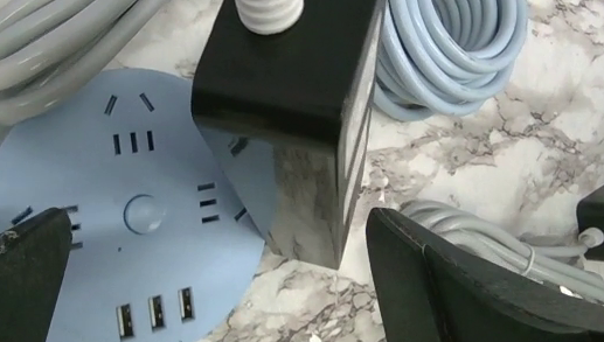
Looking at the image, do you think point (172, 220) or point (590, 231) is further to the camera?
point (590, 231)

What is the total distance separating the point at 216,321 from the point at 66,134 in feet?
0.30

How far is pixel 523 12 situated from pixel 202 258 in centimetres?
21.5

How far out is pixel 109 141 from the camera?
0.567 feet

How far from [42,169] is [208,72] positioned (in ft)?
0.31

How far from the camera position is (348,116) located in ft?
0.33

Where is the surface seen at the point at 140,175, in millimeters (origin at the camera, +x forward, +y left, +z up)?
(179, 59, -2)

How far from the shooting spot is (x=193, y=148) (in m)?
0.19

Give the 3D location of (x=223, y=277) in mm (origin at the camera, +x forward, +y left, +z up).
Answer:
(200, 32, -42)

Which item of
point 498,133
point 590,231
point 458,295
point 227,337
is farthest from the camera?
point 590,231

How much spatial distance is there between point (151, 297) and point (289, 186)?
3.32 inches

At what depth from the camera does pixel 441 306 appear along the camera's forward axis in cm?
10.2

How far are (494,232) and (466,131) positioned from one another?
7.2 centimetres

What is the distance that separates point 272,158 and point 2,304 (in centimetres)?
6.5

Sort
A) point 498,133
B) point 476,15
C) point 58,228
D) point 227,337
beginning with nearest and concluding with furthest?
point 58,228
point 227,337
point 476,15
point 498,133

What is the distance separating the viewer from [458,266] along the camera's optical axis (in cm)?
10.3

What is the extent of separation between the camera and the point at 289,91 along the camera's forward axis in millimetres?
97

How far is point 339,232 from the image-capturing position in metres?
0.17

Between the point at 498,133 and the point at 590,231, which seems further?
the point at 590,231

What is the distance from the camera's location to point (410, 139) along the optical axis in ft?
1.01

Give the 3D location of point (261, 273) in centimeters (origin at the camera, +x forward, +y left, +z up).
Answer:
(24.5, 2.0, -4.9)

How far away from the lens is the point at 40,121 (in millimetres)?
159

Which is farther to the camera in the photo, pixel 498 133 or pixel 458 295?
pixel 498 133
